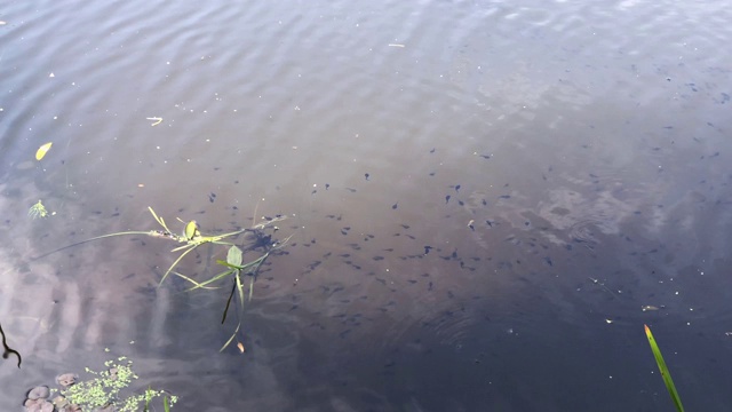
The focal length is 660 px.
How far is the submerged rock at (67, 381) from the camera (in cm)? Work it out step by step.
Opposite edges: (57, 383), (77, 376)
Actual span ≈ 10.2 cm
Apparent span = √((77 − 57)² + (383 − 376)²) = 21 px
Distance from the camera = focal length × actual span / apparent span = 660 × 10.2 / 21 = 320.6 cm
